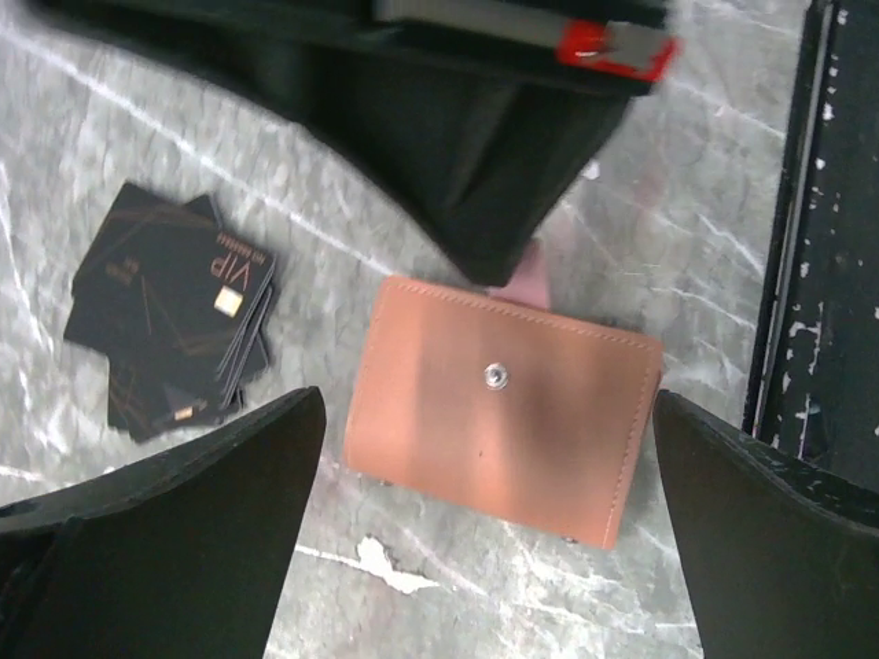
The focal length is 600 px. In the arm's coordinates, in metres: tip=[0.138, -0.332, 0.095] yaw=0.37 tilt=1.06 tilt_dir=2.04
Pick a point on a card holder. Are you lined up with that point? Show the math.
Card holder: at (501, 404)
Where the gripper would land if lowered straight down: (522, 411)
Gap right in the picture ≈ -0.007 m
Gap up in the picture ≈ 0.003 m
Picture right, in the arm's axes = (cos(yaw), sin(yaw)) = (cos(0.37), sin(0.37)) = (0.932, 0.362)
Picture up, in the arm's axes = (-sin(yaw), cos(yaw)) = (-0.362, 0.932)
Move = gap right × picture right + gap up × picture up = -0.007 × (0.932, 0.362) + 0.003 × (-0.362, 0.932) = (-0.008, 0.000) m
Target = tip + move = (0.138, -0.332) + (-0.008, 0.000) = (0.130, -0.332) m
Distance to move = √((-0.008)² + 0.000²) = 0.008 m
Lined up (within 0.02 m)? 0.008 < 0.02, so yes
